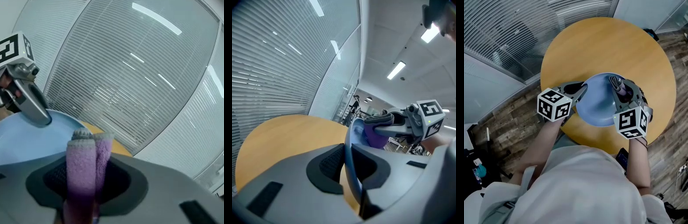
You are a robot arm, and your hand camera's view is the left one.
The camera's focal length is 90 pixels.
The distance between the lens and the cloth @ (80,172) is 6 centimetres.
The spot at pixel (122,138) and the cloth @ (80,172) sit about 74 centimetres from each other.
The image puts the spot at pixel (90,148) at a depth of 7 centimetres.
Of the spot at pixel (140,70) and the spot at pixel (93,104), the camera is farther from the spot at pixel (93,104).
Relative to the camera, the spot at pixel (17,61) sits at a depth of 8 centimetres.
